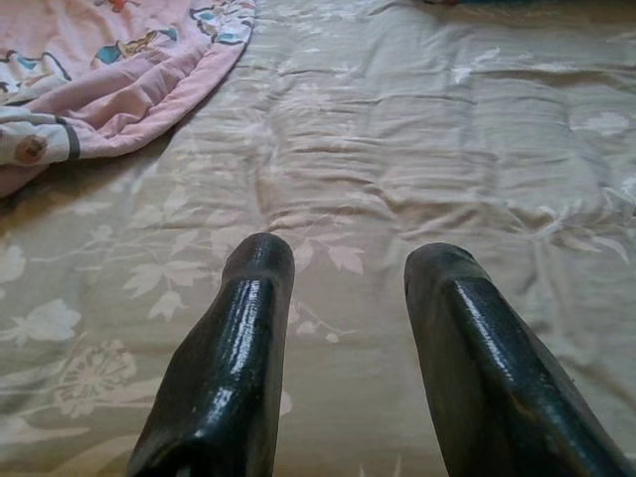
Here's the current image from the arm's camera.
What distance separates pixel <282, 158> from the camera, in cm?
49.8
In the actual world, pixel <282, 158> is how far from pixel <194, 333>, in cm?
44.6
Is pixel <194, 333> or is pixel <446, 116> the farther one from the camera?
pixel <446, 116>
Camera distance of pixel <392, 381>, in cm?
31.3
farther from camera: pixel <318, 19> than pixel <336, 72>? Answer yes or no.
yes
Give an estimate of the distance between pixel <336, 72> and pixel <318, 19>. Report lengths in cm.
20.7
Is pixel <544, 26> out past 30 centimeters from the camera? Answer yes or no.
yes
